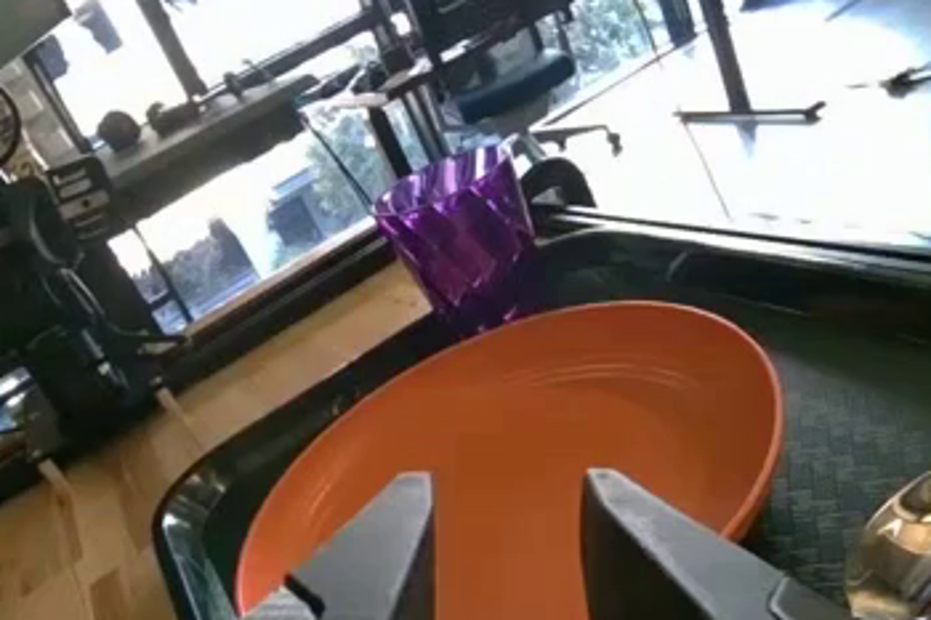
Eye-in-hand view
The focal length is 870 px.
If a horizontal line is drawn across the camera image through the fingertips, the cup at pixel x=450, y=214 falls above it.
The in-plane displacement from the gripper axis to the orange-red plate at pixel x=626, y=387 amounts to 8cm to the right and 11cm down.
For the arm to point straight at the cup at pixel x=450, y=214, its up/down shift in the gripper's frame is 4cm down.
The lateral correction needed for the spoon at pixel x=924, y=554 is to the right.
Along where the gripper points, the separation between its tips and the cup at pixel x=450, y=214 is 40cm.
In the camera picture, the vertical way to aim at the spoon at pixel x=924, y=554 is down.
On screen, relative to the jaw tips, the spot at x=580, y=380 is higher.
